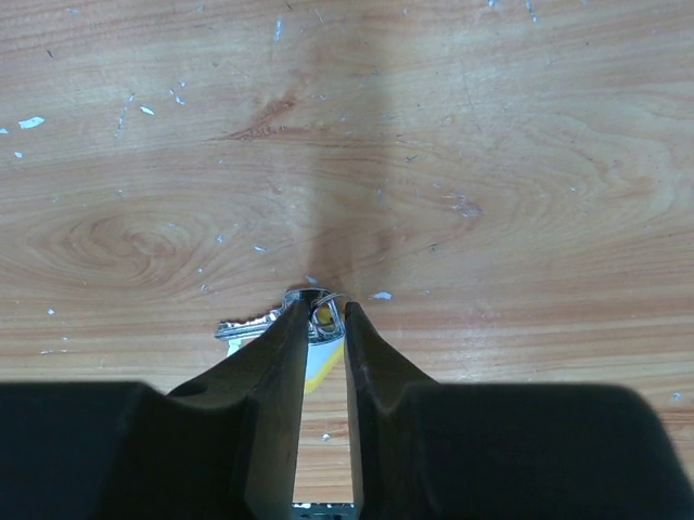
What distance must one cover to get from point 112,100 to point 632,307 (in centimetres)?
18.3

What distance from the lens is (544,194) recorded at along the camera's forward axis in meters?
0.128

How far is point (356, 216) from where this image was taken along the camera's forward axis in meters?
0.137

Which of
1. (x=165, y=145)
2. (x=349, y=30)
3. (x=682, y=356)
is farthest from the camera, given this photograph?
(x=682, y=356)

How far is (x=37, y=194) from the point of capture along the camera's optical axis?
141 millimetres

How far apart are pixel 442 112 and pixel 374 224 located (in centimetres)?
4.0

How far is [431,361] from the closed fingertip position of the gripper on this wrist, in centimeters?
5.0

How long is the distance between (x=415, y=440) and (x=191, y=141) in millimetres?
119

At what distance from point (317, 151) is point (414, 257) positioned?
48 millimetres

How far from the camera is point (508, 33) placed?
0.107 metres

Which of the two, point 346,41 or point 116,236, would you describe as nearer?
point 346,41

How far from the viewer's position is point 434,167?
12.6 cm

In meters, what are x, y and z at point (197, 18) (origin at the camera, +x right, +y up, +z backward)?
(-0.039, 0.063, -0.110)

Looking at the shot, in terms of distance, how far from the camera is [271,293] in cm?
15.6

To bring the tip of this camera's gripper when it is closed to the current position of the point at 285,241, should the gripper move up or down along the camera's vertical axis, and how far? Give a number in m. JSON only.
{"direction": "up", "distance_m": 0.025}

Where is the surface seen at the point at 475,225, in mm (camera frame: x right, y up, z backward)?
(42, 10, -135)

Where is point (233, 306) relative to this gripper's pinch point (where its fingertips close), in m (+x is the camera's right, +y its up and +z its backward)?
(-0.035, 0.001, -0.011)

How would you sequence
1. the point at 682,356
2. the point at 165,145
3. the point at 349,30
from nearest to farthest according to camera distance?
the point at 349,30
the point at 165,145
the point at 682,356

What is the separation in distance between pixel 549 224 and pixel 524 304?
0.105 ft

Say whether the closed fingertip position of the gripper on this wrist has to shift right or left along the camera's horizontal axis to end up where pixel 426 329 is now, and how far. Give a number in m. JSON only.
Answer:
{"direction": "right", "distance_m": 0.038}

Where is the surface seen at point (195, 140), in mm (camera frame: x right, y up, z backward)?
(-45, 36, -128)

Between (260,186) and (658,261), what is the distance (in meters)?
0.132

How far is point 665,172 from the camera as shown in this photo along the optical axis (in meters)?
0.122

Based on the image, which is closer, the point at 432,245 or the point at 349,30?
the point at 349,30

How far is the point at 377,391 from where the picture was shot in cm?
7.3

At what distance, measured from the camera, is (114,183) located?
0.137 meters

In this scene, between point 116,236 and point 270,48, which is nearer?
point 270,48
